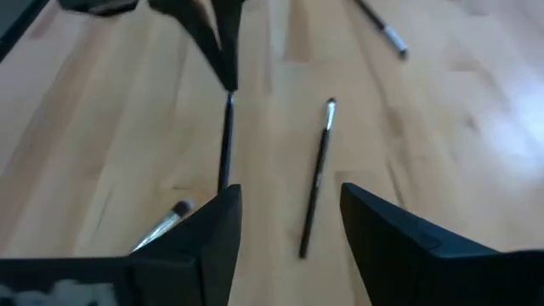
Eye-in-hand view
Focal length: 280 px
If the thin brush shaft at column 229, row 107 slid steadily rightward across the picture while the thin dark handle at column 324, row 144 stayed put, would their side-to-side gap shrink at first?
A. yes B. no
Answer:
A
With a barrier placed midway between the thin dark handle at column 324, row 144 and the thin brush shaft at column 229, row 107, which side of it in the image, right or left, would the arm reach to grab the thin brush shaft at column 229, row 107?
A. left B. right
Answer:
A
